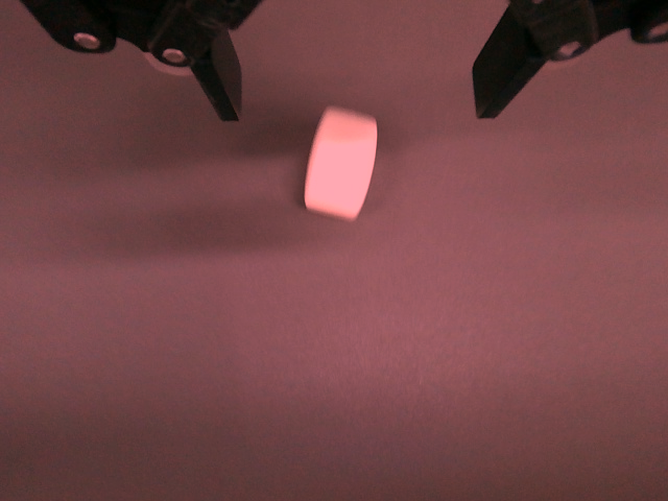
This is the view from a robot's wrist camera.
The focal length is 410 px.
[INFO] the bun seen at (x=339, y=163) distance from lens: 8.7 inches
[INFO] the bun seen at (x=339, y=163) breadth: 1.4 inches
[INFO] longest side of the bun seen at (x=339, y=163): 2.4 inches
